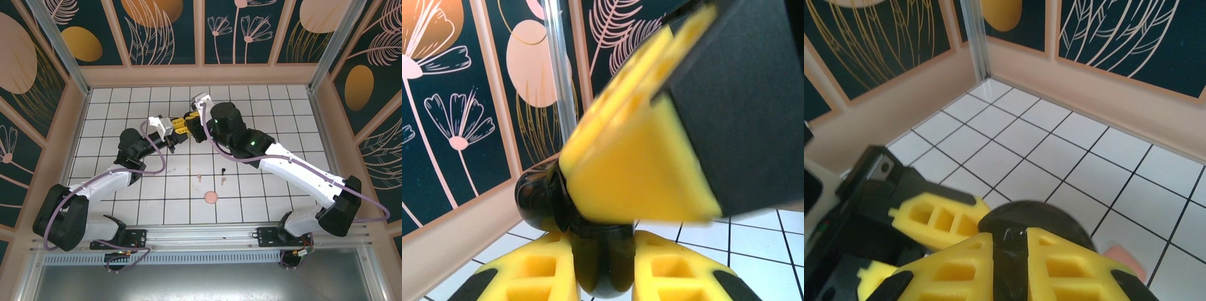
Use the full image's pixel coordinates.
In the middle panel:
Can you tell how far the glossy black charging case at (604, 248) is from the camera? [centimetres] 6.9 centimetres
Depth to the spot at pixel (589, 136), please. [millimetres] 82 millimetres
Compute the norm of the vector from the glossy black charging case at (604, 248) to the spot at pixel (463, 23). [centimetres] 63.8 centimetres
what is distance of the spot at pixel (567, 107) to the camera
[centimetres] 84.7 centimetres
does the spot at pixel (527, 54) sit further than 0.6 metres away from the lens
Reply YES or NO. YES
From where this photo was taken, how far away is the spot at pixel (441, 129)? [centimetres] 50.7 centimetres
